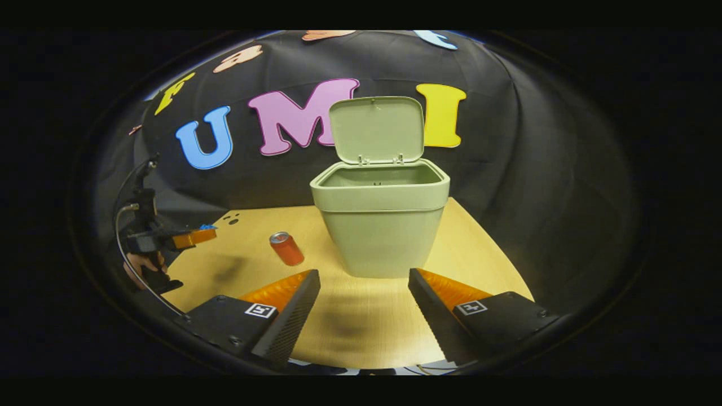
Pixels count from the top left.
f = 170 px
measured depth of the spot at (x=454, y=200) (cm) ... 67.8
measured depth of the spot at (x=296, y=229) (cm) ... 60.7
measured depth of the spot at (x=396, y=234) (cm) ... 26.3
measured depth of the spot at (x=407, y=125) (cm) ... 31.0
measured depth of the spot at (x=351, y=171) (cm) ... 38.6
